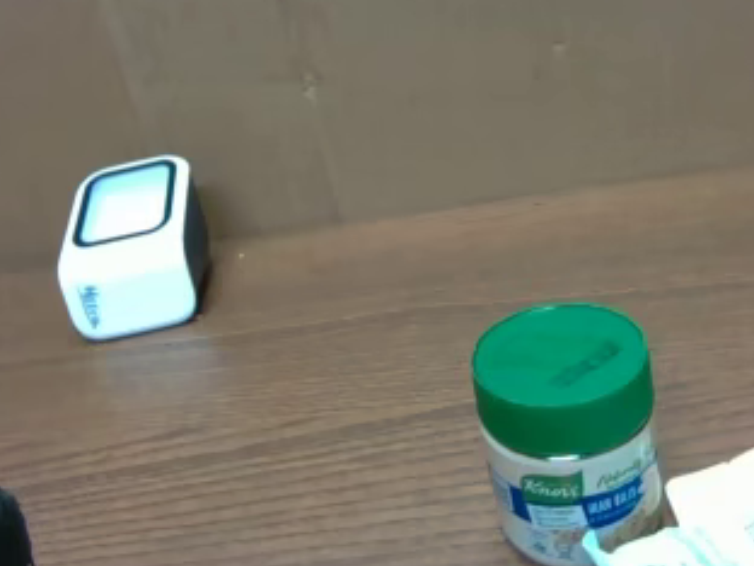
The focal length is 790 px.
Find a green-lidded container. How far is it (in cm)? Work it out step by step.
Position in the image: (564, 361)
Opposite edges: (486, 447), (651, 427)
Apparent span = √((651 − 486)² + (447 − 427)²) = 166 px
Physical span ≈ 5.9 cm
Distance = focal length × physical span ÷ apparent span = 790 × 5.9 ÷ 166 = 28.1 cm
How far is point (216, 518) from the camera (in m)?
0.365
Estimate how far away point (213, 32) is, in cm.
59.2
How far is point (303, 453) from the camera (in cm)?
39.5
